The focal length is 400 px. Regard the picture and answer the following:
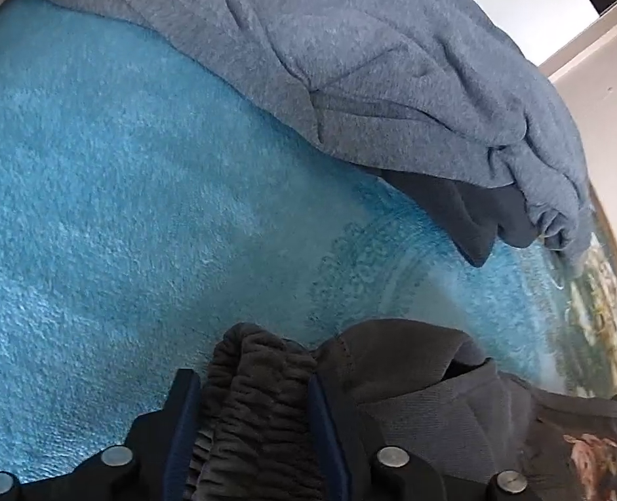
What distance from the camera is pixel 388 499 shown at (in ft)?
0.222

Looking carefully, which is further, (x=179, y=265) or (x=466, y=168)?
(x=466, y=168)

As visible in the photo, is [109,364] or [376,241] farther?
[376,241]

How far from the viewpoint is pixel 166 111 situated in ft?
0.554

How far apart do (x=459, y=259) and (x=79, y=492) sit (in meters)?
0.264

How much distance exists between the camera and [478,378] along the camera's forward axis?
15.6cm

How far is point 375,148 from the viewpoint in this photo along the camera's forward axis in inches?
8.39

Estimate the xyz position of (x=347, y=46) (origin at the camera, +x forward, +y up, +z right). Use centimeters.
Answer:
(22.0, 12.2, 2.7)

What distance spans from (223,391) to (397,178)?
0.517ft

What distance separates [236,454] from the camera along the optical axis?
10.2 cm

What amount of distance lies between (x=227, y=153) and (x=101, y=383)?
11.6cm

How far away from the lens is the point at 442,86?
230 millimetres

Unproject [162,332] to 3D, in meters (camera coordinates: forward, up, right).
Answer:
(0.123, -0.027, -0.047)

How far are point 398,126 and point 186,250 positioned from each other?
139mm

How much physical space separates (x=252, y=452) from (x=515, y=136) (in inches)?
9.69

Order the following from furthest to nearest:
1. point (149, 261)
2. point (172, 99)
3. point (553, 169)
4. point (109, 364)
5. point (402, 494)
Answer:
1. point (553, 169)
2. point (172, 99)
3. point (149, 261)
4. point (109, 364)
5. point (402, 494)

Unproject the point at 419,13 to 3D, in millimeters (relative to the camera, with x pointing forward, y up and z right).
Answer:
(273, 187, 94)

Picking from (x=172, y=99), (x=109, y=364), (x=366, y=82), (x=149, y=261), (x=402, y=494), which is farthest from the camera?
(x=366, y=82)

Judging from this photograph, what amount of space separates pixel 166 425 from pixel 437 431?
10.2cm

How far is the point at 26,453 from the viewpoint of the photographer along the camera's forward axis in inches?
3.17

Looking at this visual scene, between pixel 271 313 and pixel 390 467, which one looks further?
pixel 271 313

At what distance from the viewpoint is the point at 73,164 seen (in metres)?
0.129

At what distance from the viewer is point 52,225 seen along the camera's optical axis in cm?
11.5
